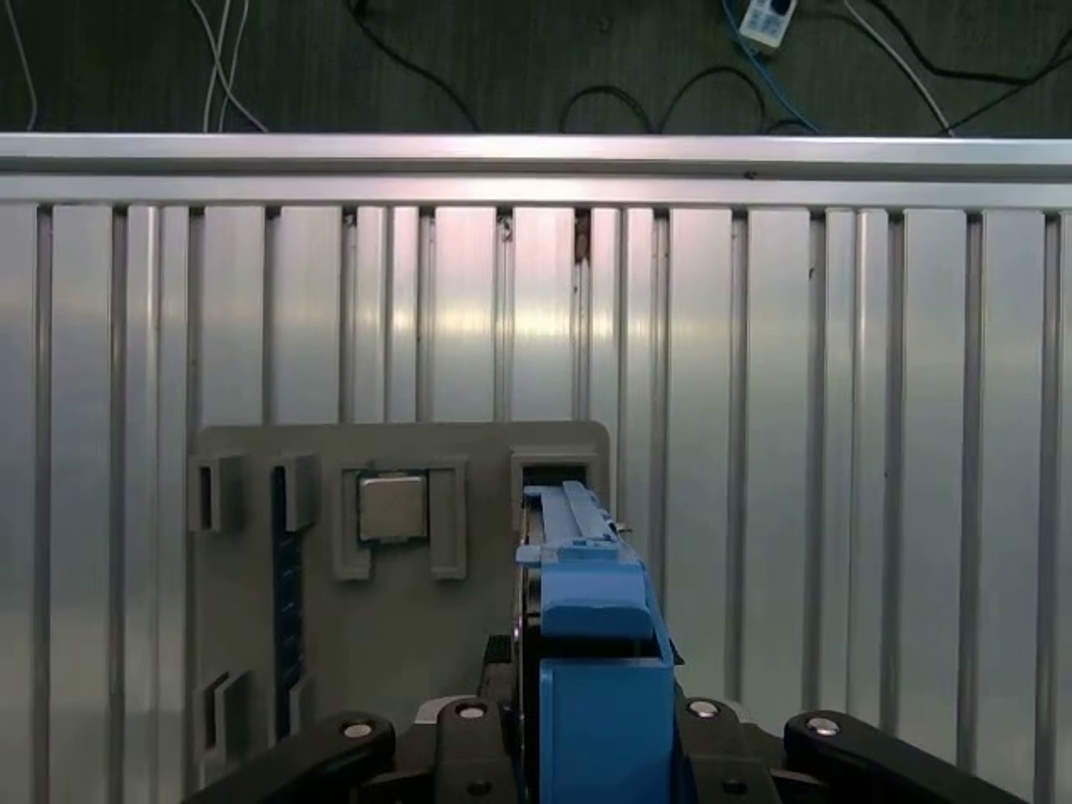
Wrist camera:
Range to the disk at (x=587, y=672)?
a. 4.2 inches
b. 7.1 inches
a.

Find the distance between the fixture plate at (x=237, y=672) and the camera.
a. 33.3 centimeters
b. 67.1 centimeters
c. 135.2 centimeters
a.

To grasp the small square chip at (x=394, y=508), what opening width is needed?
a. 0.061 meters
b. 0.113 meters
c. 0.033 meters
c.

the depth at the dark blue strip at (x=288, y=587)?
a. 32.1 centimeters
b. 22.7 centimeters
a.

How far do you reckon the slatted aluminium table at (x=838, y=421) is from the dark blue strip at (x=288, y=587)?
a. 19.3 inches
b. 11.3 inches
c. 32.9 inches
b.

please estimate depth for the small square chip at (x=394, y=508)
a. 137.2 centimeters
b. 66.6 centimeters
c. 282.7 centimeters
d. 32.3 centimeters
d.

